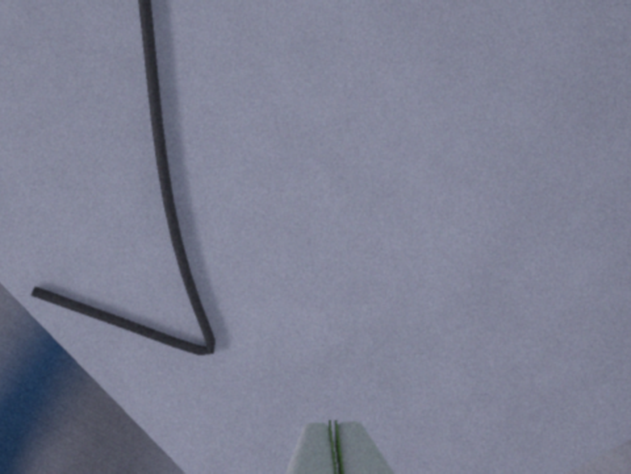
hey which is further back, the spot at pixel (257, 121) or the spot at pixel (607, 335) The spot at pixel (607, 335).
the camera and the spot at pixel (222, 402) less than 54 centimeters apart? Yep.
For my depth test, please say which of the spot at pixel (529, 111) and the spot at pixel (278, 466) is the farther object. The spot at pixel (278, 466).
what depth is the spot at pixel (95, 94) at About 29.7 centimeters.
